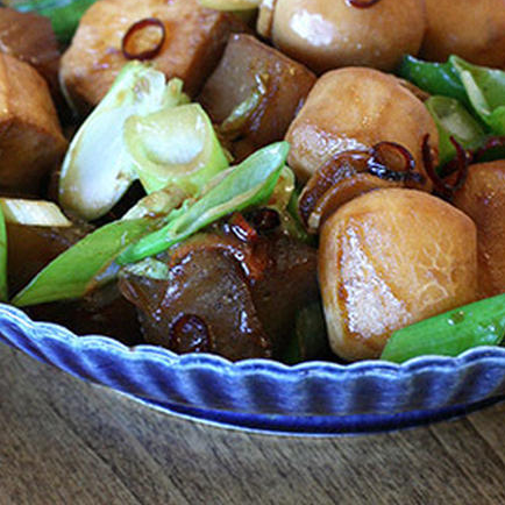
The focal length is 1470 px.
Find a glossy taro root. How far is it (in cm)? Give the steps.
Location: (136, 12)
Edges: (59, 68), (222, 12)
Size in pixels = √((222 - 59)² + (68 - 12)²) = 172 px
Physical size ≈ 4.1 cm
Depth = focal length · physical size / size in pixels = 1470 · 4.1 / 172 = 35.0 cm
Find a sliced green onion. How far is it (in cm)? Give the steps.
Location: (217, 201)
Edges: (119, 263), (287, 153)
Size in pixels = √((287 - 119)² + (263 - 153)²) = 201 px
Physical size ≈ 4.1 cm
Depth = focal length · physical size / size in pixels = 1470 · 4.1 / 201 = 30.0 cm
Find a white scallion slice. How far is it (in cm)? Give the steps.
Location: (106, 144)
Edges: (71, 211), (153, 69)
Size in pixels = √((153 - 71)² + (211 - 69)²) = 164 px
Physical size ≈ 3.7 cm
Depth = focal length · physical size / size in pixels = 1470 · 3.7 / 164 = 33.2 cm
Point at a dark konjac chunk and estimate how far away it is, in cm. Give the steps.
Location: (226, 294)
Edges: (140, 311), (317, 278)
Size in pixels = √((317 - 140)² + (311 - 278)²) = 180 px
Physical size ≈ 3.6 cm
Depth = focal length · physical size / size in pixels = 1470 · 3.6 / 180 = 29.4 cm
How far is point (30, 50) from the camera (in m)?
0.363
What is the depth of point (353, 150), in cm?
30.0
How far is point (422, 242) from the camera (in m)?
0.282
